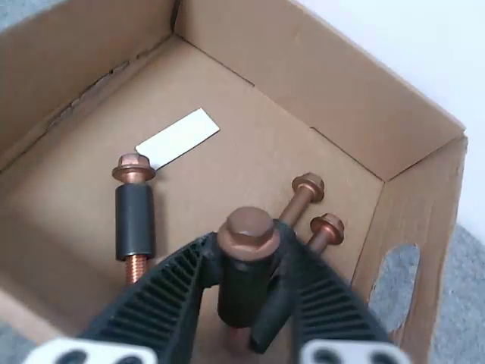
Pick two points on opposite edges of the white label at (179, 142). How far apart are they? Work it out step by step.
Physical size ≈ 1.9 cm
Edge pixels: (169, 126), (186, 152)
Size in pixels = √((186 - 169)² + (152 - 126)²) = 31 px
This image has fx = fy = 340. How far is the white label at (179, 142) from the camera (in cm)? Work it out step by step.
Distance from the camera = focal length × physical size / size in pixels = 340 × 1.9 / 31 = 20.8 cm
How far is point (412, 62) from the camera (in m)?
0.208
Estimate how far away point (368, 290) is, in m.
0.183
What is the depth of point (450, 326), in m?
0.215
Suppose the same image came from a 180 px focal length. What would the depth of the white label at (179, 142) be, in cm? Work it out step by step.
Distance from the camera = focal length × physical size / size in pixels = 180 × 1.9 / 31 = 11.0 cm
